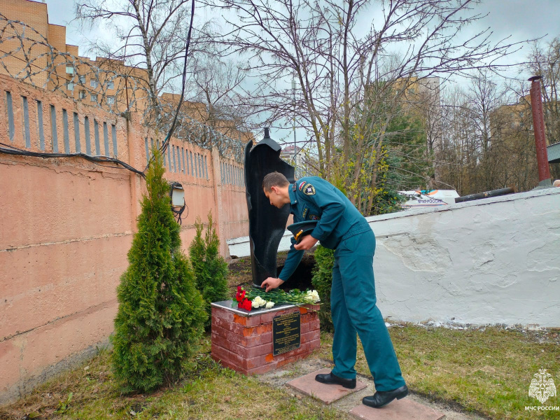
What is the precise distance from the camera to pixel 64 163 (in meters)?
3.56

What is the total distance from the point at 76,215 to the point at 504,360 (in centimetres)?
432

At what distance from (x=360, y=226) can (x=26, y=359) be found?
2795 millimetres

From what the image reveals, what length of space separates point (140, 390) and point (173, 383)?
0.83ft

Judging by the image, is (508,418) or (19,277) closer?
(508,418)

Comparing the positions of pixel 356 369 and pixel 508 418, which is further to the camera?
pixel 356 369

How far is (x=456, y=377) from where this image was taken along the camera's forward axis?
3.25 metres

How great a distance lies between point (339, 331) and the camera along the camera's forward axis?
3023 millimetres

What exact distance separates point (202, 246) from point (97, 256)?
1183 mm

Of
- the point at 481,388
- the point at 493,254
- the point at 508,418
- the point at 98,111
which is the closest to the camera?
the point at 508,418

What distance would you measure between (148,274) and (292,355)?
5.21 feet

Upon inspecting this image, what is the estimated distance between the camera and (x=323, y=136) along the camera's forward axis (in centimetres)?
765

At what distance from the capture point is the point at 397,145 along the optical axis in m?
11.5

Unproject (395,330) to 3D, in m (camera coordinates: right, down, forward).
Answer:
(1.48, 1.55, 4.99)

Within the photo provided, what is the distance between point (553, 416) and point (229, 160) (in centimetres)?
718

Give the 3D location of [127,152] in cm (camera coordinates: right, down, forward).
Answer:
(-181, -68, 457)

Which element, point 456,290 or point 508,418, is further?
point 456,290

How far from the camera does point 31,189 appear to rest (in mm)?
3197

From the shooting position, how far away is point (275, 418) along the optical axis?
8.62 feet

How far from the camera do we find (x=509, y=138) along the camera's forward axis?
1978cm

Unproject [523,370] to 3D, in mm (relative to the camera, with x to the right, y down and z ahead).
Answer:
(2160, 1422, 3432)

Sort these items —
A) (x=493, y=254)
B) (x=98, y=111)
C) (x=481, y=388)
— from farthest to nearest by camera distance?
1. (x=493, y=254)
2. (x=98, y=111)
3. (x=481, y=388)

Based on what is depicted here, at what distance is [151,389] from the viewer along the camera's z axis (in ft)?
10.1
